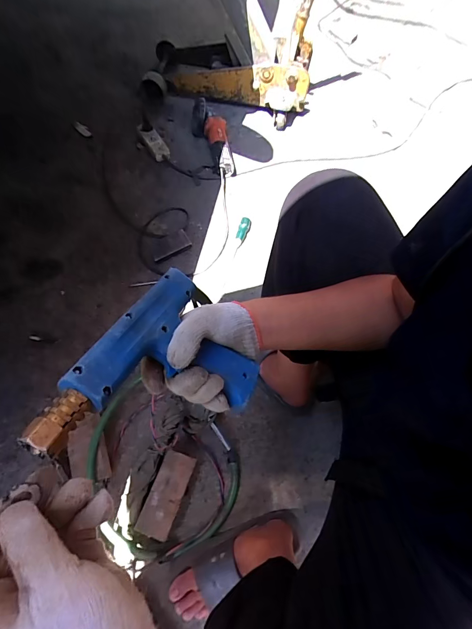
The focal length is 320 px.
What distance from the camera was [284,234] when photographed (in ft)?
1.649

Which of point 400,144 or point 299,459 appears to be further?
point 400,144

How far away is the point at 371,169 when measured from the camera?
45.31 inches

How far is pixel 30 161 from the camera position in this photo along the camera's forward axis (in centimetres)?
105.5

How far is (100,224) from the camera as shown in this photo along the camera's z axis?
0.908m

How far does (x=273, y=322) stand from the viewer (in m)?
0.370

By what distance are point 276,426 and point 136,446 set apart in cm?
32.2

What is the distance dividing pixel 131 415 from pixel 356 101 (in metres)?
1.346

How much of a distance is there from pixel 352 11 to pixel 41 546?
1.953 meters

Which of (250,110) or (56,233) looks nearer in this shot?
(56,233)

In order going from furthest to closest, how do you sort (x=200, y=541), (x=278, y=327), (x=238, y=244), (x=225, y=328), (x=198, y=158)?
(x=198, y=158), (x=238, y=244), (x=200, y=541), (x=278, y=327), (x=225, y=328)

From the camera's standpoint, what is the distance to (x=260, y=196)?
1.042 metres

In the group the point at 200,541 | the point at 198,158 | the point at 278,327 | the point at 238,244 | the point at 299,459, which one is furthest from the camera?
the point at 198,158

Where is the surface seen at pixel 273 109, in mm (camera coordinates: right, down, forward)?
(129, -702, 1087)

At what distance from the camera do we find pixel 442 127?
3.958 ft

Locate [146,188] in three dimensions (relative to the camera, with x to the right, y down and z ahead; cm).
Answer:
(-31.1, -44.0, 110.4)

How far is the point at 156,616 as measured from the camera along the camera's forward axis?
0.587m

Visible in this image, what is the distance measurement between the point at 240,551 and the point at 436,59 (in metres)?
1.767

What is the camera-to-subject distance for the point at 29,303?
2.815ft

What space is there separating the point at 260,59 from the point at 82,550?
1.280 m

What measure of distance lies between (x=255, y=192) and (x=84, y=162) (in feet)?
2.023

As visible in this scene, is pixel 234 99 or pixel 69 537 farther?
pixel 234 99

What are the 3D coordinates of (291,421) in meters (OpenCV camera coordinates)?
(0.134, 0.256, 0.759)
